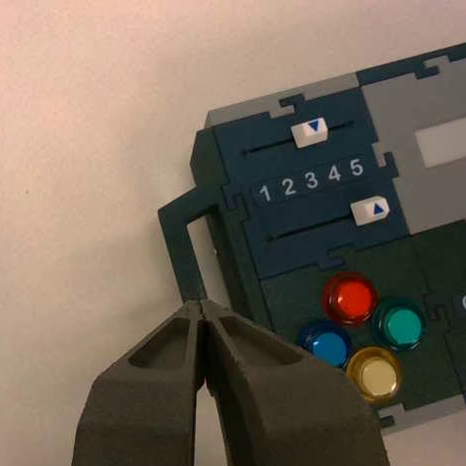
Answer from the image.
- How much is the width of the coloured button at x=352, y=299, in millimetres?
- Roughly 32 mm.
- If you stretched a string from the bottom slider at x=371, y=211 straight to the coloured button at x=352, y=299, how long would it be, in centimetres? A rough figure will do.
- About 5 cm, straight-line.
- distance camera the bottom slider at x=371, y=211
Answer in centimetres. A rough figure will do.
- Maybe 25 cm.
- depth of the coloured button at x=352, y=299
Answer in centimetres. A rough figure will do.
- Somewhere near 25 cm.
